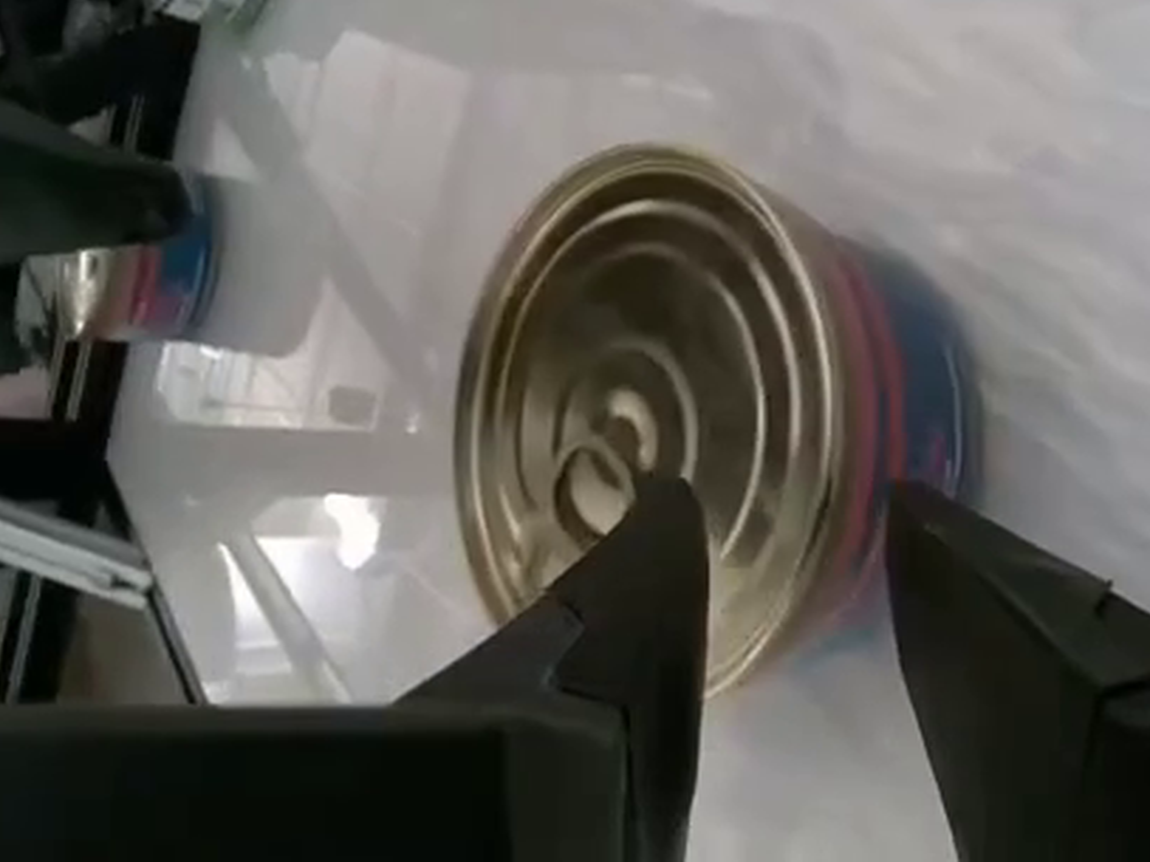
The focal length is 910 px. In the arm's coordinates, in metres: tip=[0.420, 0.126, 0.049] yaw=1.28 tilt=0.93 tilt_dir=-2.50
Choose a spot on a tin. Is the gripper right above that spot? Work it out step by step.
Tin: at (707, 349)
Where the gripper would land: (1006, 503)
Gap right in the image ≈ -0.027 m
Gap up in the image ≈ 0.023 m
Image right, in the arm's axes = (cos(yaw), sin(yaw)) = (cos(1.28), sin(1.28)) = (0.287, 0.958)
Image up, in the arm's axes = (-sin(yaw), cos(yaw)) = (-0.958, 0.287)
Move = gap right × image right + gap up × image up = -0.027 × (0.287, 0.958) + 0.023 × (-0.958, 0.287) = (-0.030, -0.019) m
New position = tip + move = (0.420, 0.126) + (-0.030, -0.019) = (0.390, 0.107) m
Distance to move = √((-0.030)² + (-0.019)²) = 0.036 m
Lined up (within 0.02 m)? 0.036 ≥ 0.02, so no
